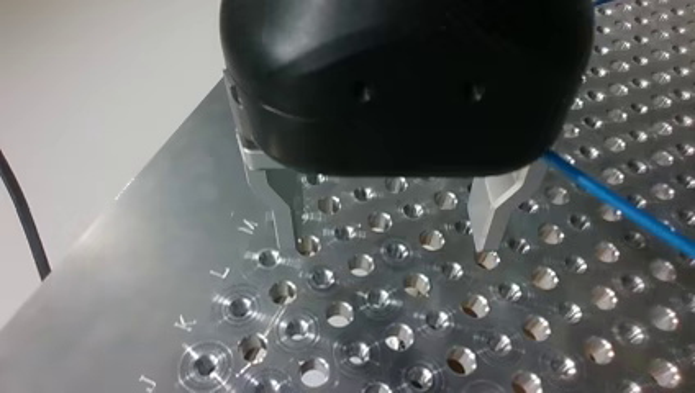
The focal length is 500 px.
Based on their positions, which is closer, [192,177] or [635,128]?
[192,177]

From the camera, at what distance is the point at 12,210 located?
7.63 inches

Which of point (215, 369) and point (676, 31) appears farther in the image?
point (676, 31)

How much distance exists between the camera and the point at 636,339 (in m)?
0.162

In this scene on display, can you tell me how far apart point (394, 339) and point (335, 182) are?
2.63 inches

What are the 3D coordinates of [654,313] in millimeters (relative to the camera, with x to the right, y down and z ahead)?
(102, 34, 168)

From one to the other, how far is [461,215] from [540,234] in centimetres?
2.9

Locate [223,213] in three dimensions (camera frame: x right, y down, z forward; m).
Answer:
(-0.047, 0.001, 0.182)

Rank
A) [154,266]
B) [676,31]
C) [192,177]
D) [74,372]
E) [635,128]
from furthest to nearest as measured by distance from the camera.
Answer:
[676,31] > [635,128] > [192,177] > [154,266] > [74,372]

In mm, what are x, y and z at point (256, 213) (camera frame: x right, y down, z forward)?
(-35, 1, 182)

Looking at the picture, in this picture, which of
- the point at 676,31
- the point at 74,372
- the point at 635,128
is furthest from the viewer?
the point at 676,31

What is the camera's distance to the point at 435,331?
159 mm

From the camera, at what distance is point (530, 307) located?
16.7cm

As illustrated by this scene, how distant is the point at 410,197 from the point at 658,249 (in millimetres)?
93

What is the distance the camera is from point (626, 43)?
265mm

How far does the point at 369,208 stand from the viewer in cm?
18.7

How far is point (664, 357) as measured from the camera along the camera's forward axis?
6.26 inches

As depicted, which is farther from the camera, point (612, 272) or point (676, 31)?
point (676, 31)

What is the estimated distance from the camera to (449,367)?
0.501 ft

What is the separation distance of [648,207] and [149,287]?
0.187m

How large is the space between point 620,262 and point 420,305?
3.01 inches

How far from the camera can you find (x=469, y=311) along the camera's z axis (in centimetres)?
16.4

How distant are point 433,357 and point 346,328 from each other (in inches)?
1.12
